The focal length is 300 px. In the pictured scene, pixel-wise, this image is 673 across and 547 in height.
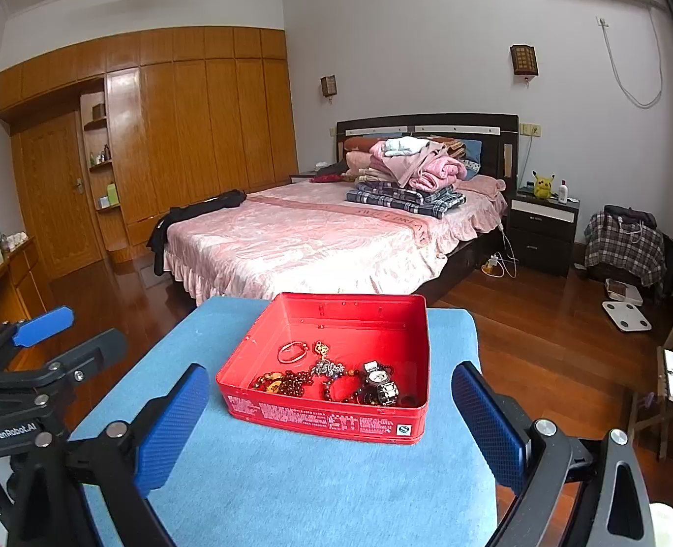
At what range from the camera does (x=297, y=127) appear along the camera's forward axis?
11.830 ft

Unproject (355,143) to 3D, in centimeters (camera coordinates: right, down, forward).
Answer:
(13.3, -89.3, 194.5)

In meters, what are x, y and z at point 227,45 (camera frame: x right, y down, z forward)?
(-1.267, -2.703, 2.660)

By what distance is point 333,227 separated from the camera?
4.130 feet

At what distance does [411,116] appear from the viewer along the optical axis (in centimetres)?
241.2

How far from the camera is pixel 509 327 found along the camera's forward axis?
4.101 ft

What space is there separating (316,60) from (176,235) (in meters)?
2.79

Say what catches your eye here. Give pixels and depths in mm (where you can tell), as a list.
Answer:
- small stool (663, 404)
- scale (626, 318)
- dark nightstand (544, 229): 1597 mm
- silver bangle (292, 352)
- red tin box (321, 421): 304 mm
- pink cover (311, 239): 1138 mm

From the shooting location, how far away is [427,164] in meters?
1.32

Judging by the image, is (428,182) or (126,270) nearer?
(428,182)

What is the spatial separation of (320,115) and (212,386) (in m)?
3.50

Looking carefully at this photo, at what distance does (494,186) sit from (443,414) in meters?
2.05

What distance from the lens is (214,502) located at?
9.18 inches

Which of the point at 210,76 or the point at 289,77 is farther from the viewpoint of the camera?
the point at 289,77

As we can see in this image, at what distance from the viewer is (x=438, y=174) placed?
1.31m

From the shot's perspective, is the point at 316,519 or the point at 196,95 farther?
the point at 196,95

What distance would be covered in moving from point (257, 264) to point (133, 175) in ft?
8.51

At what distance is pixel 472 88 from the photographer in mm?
1925
